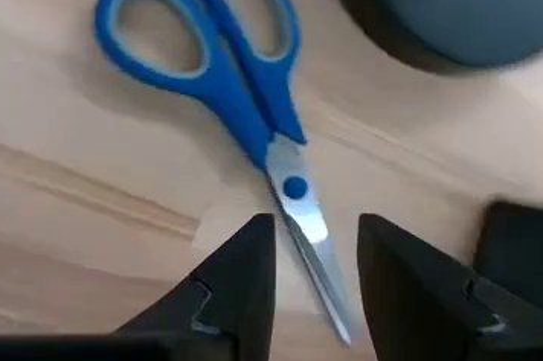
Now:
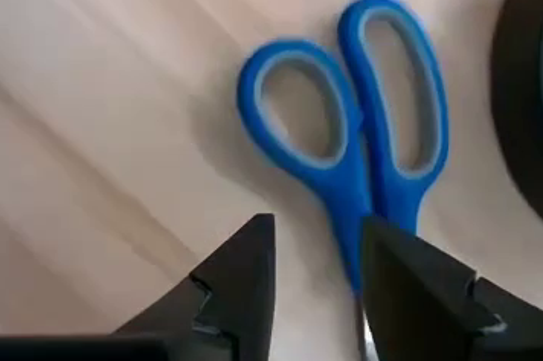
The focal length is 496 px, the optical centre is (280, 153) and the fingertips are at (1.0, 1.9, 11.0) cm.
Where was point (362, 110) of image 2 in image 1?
[212, 16]
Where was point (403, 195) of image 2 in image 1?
[273, 77]
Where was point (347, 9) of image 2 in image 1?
out of view
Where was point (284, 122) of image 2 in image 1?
[149, 48]
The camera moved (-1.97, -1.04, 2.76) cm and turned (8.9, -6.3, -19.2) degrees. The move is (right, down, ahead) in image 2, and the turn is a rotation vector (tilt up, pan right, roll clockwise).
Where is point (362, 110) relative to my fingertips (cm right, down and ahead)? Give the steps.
Match in image 1: (212, 16)
Lens distortion: small
Without the rotation = (212, 16) rotated by (-8.9, 6.3, 19.2) degrees = (302, 90)
Disparity in x = 302 - 362 = -60 px
Pixels from centre = 302 - 280 = 22 px
Depth = (focal length * move right - pixels from centre * move ahead) / disparity = (496 * (-1.97) - 22 * 2.76) / (-60) = (-977.12 - 60.72) / (-60) = -1037.84 / (-60) = 17.3 cm
Right of the camera = (x - centre x) * depth / focal length = (362 - 280) * 17.3 / 496 = 2.9 cm
Down from the camera = (y - centre y) * depth / focal length = (110 - 153) * 17.3 / 496 = -1.5 cm
From the fingertips = (right, down, depth) - fingertips = (2.9, -1.5, 17.3) - (1.0, 1.9, 11.0) = (1.9, -3.4, 6.3) cm
Between the fingers? no
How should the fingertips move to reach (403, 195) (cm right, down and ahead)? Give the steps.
Match in image 1: (273, 77)
Lens distortion: small
Without the rotation = (273, 77) rotated by (-8.9, 6.3, 19.2) degrees = (339, 164)
Disparity in x = 339 - 403 = -64 px
Pixels from centre = 339 - 280 = 59 px
Depth = (focal length * move right - pixels from centre * move ahead) / disparity = (496 * (-1.97) - 59 * 2.76) / (-64) = (-977.12 - 162.84) / (-64) = -1139.96 / (-64) = 17.8 cm
Right of the camera = (x - centre x) * depth / focal length = (403 - 280) * 17.8 / 496 = 4.4 cm
Down from the camera = (y - centre y) * depth / focal length = (195 - 153) * 17.8 / 496 = 1.5 cm
From the fingertips = (right, down, depth) - fingertips = (4.4, 1.5, 17.8) - (1.0, 1.9, 11.0) = (3.4, -0.4, 6.8) cm
Between the fingers? no
